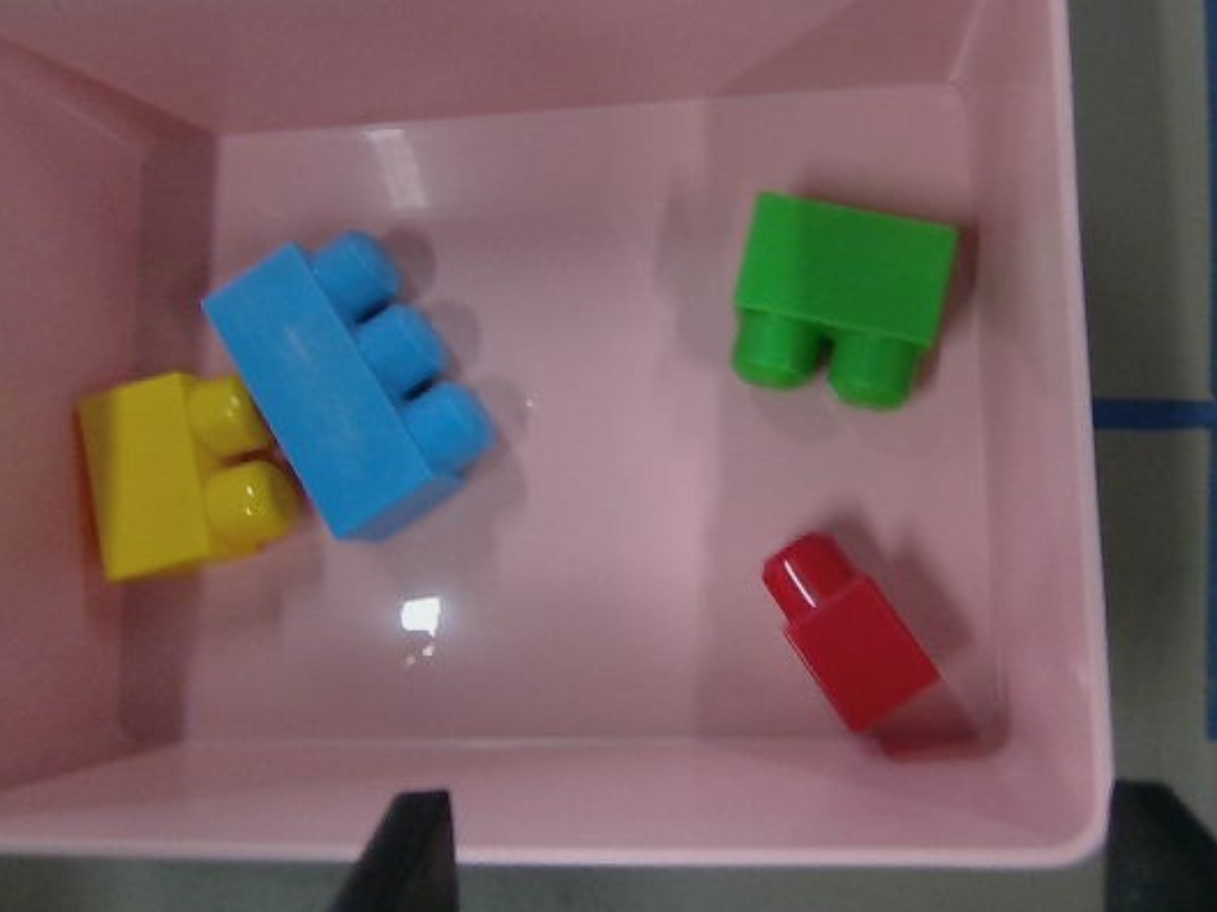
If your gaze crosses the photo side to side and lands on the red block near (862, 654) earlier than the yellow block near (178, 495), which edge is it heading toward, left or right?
left

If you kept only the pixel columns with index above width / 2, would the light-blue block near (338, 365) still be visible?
no

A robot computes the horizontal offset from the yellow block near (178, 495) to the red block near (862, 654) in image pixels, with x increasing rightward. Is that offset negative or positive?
positive

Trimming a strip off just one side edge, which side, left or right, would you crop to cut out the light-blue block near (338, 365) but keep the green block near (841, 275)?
left

